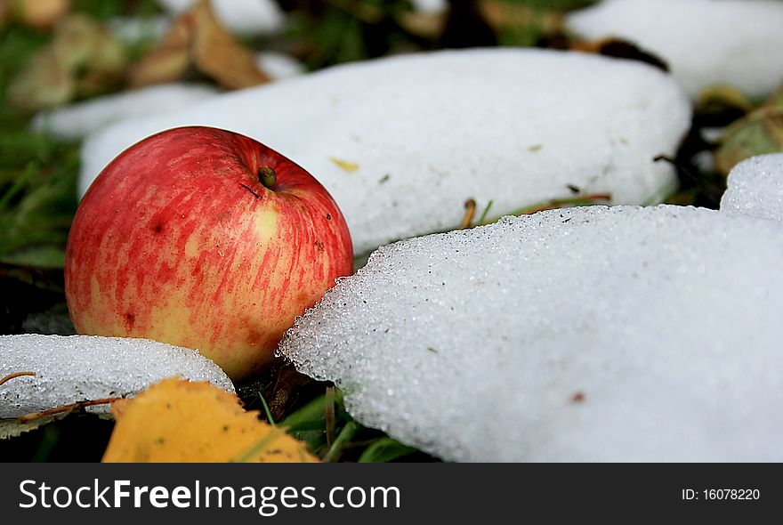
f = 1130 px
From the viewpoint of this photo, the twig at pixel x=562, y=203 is 31.5 cm away.
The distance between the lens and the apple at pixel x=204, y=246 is 25.0 cm.
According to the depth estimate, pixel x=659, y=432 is 20.8 cm from the camera.
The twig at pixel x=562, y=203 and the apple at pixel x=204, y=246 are 11.1 cm apart.
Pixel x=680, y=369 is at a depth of 21.4 cm.
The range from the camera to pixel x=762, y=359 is 21.7 cm.
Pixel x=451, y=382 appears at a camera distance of 22.4 cm.
